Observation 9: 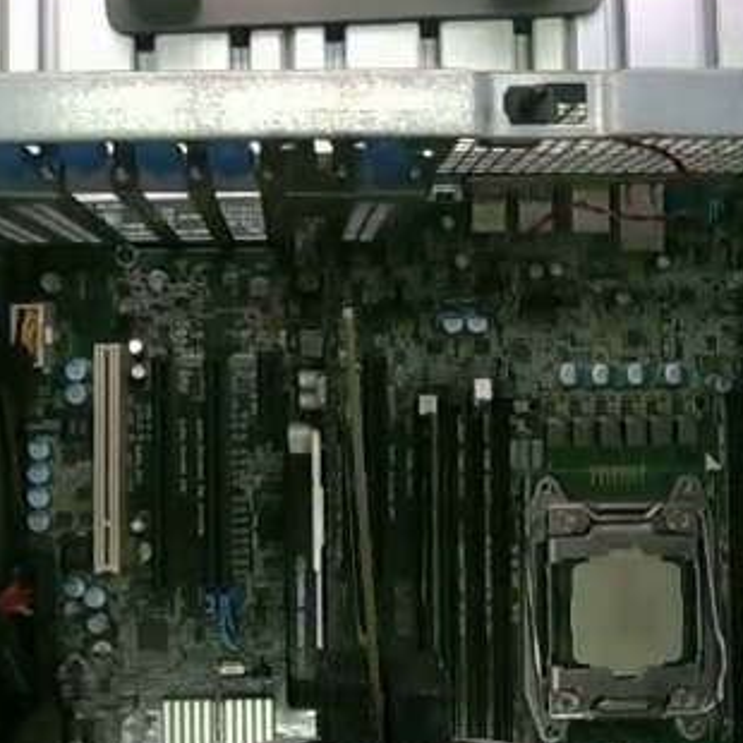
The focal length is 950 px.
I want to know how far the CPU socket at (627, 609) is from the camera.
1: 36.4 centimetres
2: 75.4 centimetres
1
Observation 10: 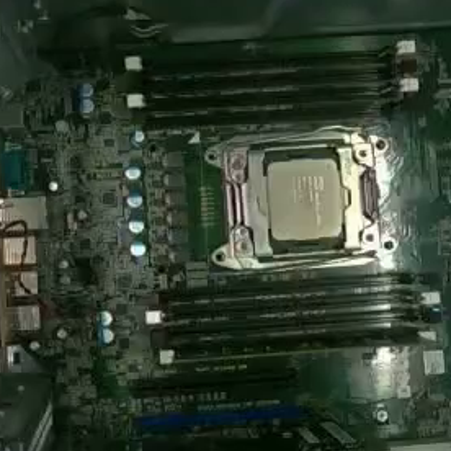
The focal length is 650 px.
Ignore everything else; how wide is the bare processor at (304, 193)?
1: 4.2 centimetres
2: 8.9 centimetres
1
